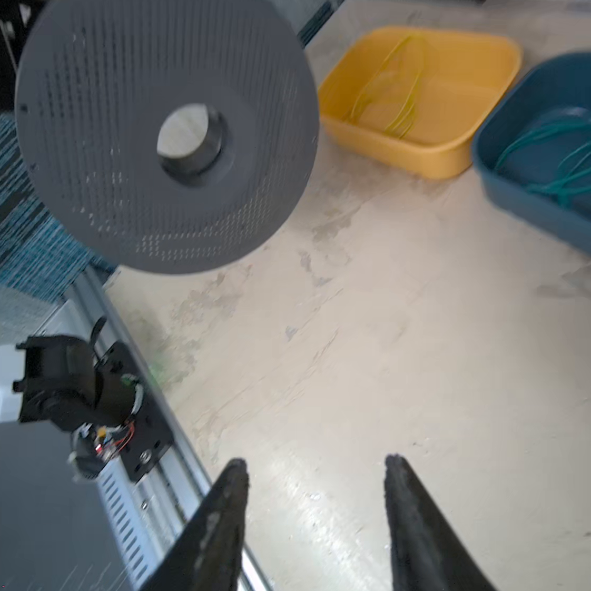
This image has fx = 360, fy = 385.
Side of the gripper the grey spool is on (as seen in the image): left
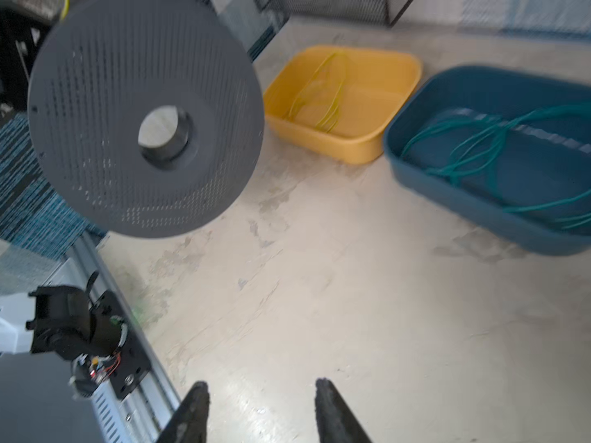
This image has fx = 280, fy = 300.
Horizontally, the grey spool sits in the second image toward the left.
